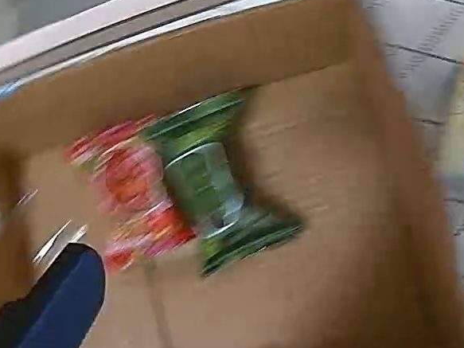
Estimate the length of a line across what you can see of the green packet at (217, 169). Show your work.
Physical span: about 11.0 cm
Opposite edges: (189, 106), (254, 253)
Span in pixels = sqrt((254 - 189)^2 + (253 - 106)^2) = 161 px
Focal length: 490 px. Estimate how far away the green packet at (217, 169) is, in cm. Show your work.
Distance = focal length * physical span / span in pixels = 490 * 11.0 / 161 = 33.5 cm
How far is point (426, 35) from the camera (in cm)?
38.8
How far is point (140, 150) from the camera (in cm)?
34.6
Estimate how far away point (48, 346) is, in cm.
8.0
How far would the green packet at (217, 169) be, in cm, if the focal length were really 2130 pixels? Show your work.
Distance = focal length * physical span / span in pixels = 2130 * 11.0 / 161 = 145.5 cm
